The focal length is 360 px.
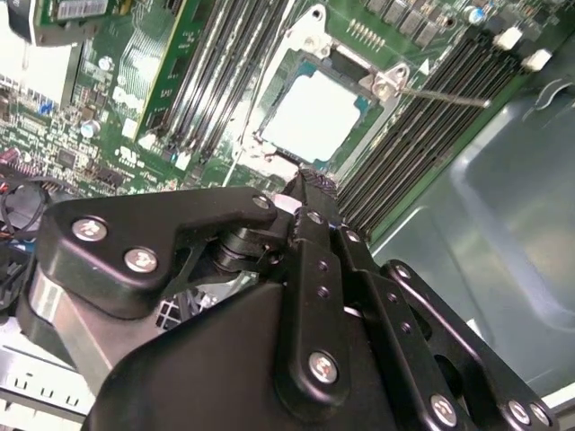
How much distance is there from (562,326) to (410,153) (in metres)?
0.127

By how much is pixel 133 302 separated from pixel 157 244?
1.3 centimetres

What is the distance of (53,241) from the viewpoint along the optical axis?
63mm

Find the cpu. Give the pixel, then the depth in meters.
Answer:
(314, 116), 0.208 meters

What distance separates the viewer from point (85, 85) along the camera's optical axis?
21.5 centimetres

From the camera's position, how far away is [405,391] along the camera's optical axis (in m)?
0.068

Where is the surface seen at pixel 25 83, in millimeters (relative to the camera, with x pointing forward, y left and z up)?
(210, 155, 78)

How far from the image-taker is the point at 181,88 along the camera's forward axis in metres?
0.208

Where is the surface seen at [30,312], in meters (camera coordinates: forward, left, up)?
(0.072, 0.052, -0.020)

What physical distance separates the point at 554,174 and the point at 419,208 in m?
0.087

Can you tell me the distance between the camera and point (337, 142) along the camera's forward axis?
0.216 m

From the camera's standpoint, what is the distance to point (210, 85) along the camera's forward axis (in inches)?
8.18

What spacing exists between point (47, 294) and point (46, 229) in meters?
0.013

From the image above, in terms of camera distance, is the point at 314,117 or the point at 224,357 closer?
the point at 224,357

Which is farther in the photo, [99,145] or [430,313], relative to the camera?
[99,145]

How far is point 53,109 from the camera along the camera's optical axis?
8.85 inches

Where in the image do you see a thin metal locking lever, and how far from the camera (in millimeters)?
[445,96], 204 millimeters

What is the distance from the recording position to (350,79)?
200mm

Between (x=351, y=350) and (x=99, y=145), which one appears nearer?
(x=351, y=350)
